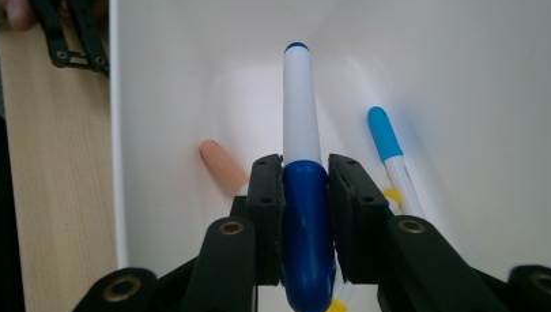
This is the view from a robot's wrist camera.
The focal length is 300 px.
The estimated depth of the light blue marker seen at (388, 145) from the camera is 9.0 inches.
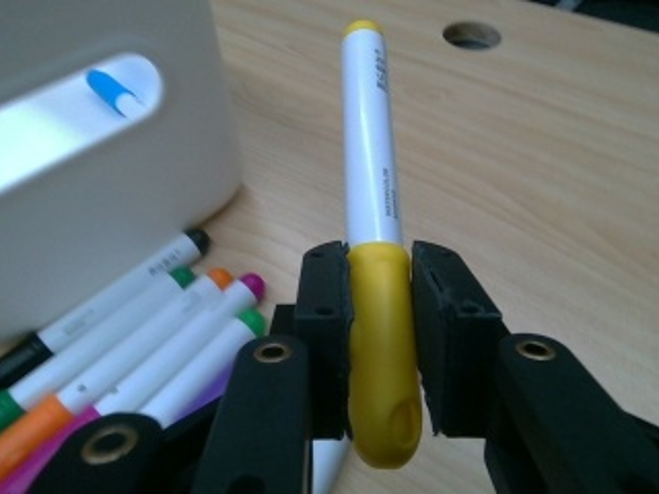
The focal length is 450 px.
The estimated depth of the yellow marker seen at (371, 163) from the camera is 4.8 inches.
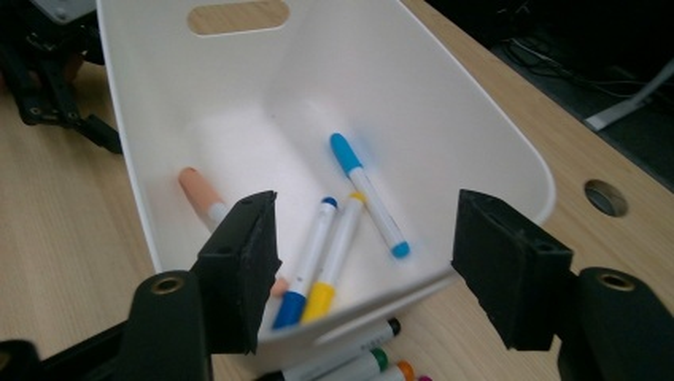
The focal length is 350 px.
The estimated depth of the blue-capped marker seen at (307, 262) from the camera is 10.3 inches.
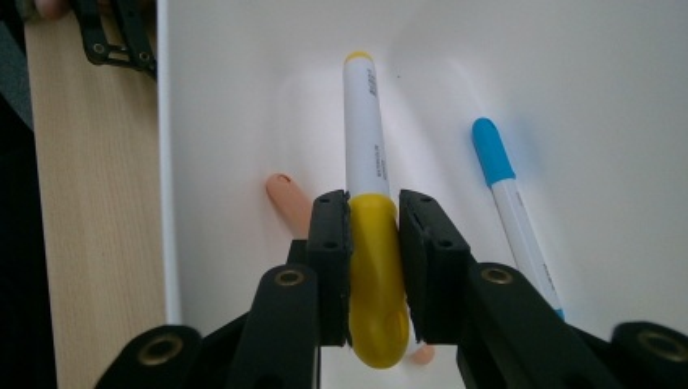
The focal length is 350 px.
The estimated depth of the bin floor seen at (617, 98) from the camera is 6.6 inches.
